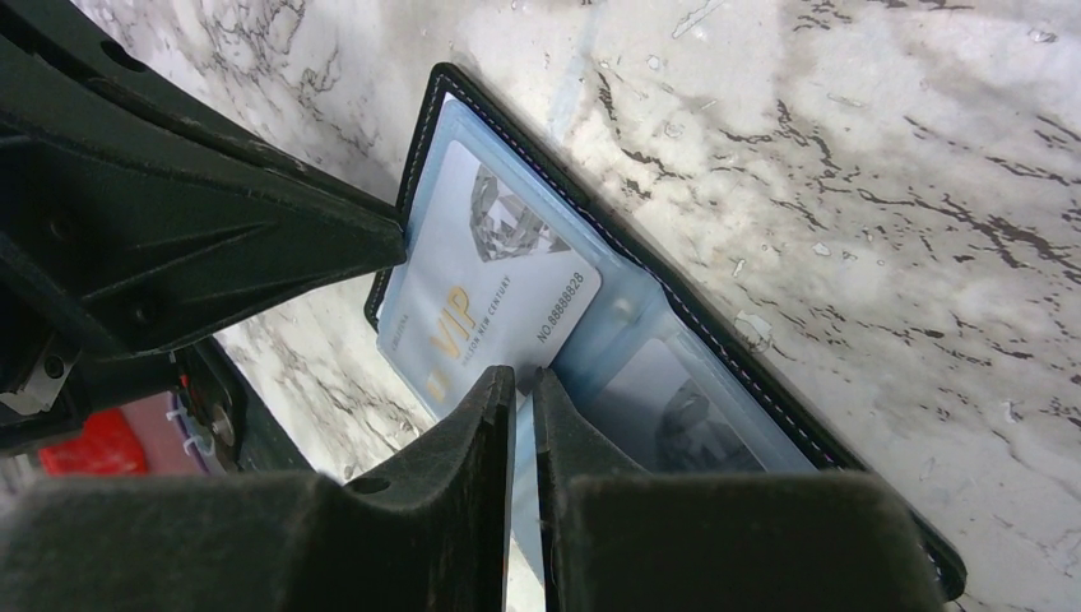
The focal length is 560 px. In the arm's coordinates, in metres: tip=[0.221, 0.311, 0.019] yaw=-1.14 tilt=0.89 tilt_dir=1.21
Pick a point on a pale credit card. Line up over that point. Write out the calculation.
Pale credit card: at (497, 292)
Going straight down, the gripper lands at: (545, 369)
Gap right in the picture ≈ -0.010 m
Gap up in the picture ≈ 0.022 m
Picture right, in the arm's axes = (cos(yaw), sin(yaw)) = (cos(-1.14), sin(-1.14)) = (0.418, -0.909)
Picture up, in the arm's axes = (-sin(yaw), cos(yaw)) = (0.909, 0.418)
Move = gap right · picture right + gap up · picture up = -0.010 · (0.418, -0.909) + 0.022 · (0.909, 0.418) = (0.016, 0.018) m
Target = tip + move = (0.221, 0.311) + (0.016, 0.018) = (0.237, 0.329) m
Length of the move = √(0.016² + 0.018²) = 0.024 m
Lined up before moving (within 0.02 m)? 0.024 ≥ 0.02, so no
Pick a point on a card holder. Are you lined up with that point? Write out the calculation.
Card holder: at (722, 420)
Going straight down, the gripper lands at: (545, 369)
Gap right in the picture ≈ 0.054 m
Gap up in the picture ≈ 0.004 m
Picture right, in the arm's axes = (cos(yaw), sin(yaw)) = (cos(-1.14), sin(-1.14)) = (0.418, -0.909)
Picture up, in the arm's axes = (-sin(yaw), cos(yaw)) = (0.909, 0.418)
Move = gap right · picture right + gap up · picture up = 0.054 · (0.418, -0.909) + 0.004 · (0.909, 0.418) = (0.026, -0.047) m
Target = tip + move = (0.221, 0.311) + (0.026, -0.047) = (0.247, 0.264) m
Length of the move = √(0.026² + (-0.047)²) = 0.054 m
Lined up (within 0.02 m)? 0.054 ≥ 0.02, so no
